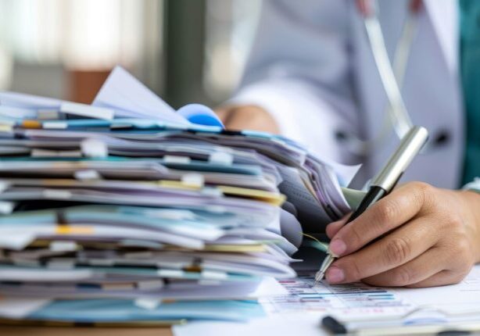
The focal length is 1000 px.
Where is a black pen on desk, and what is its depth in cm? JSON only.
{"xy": [385, 180], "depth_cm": 68.1}
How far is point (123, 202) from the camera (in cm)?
58.7
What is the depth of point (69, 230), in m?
0.56
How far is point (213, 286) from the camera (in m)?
0.60
